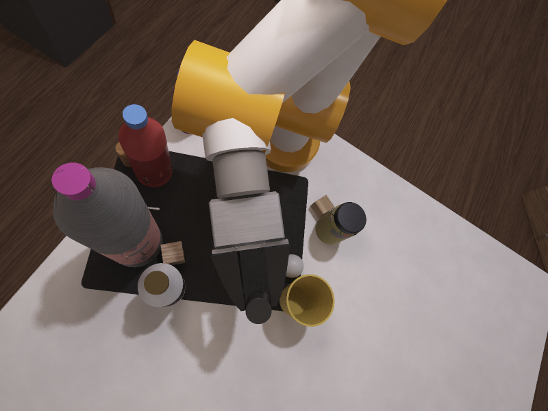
Q: Distance from the cup near (x=308, y=300) to the cube near (x=322, y=206) (millimetres)? Just the number.
A: 181
Q: What's the distance to the cylinder near (x=258, y=307) from the camera position (millimetres)? Just the number.
A: 389
Q: What distance separates the point at (x=363, y=68) from the camera (millimetres)? Just the number.
A: 1997
Q: Depth check: which is nearer the camera, the point at (x=244, y=218) or the cup near (x=308, y=300)?
A: point at (x=244, y=218)
Q: What's the distance to the jar near (x=340, y=223) from the camera position (millimetres)? Just the number.
A: 549
Q: whats closer to the camera the point at (x=168, y=301) or the cube near (x=322, y=206)
A: point at (x=168, y=301)
